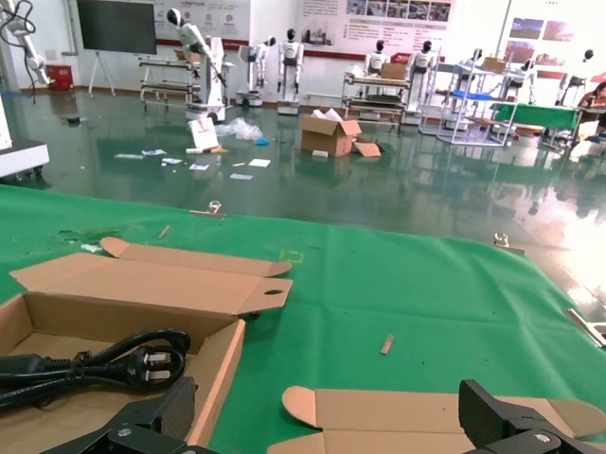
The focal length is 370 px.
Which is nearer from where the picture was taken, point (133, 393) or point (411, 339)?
point (133, 393)

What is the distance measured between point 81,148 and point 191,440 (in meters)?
3.808

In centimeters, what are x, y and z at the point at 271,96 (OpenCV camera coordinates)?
(-50.3, -199.2, 552.3)

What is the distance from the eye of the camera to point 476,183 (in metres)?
3.484

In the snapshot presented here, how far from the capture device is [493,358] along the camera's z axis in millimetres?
441

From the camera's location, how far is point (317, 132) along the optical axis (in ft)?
12.773

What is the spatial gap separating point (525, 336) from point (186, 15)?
6110 mm

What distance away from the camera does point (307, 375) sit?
39.4cm

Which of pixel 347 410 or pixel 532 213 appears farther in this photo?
pixel 532 213

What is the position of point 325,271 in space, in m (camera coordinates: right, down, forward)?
(0.032, 0.067, 0.585)

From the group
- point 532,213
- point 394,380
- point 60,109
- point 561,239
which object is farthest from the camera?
point 60,109

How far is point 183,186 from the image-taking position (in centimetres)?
284.6

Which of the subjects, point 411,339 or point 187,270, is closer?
point 411,339

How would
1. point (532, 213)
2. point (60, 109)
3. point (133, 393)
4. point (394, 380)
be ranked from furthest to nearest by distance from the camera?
point (60, 109) → point (532, 213) → point (394, 380) → point (133, 393)

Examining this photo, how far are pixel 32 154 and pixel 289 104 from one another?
3.711m

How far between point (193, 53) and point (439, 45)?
321.9cm

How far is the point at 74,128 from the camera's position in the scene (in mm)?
3991

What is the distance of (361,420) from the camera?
34.7cm

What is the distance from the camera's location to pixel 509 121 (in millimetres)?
4203

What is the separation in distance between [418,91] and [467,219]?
9.528 feet

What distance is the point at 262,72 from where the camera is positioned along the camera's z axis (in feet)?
17.695

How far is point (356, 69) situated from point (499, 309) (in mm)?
5103

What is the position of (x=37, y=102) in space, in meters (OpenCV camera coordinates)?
(-3.467, -1.646, 4.750)
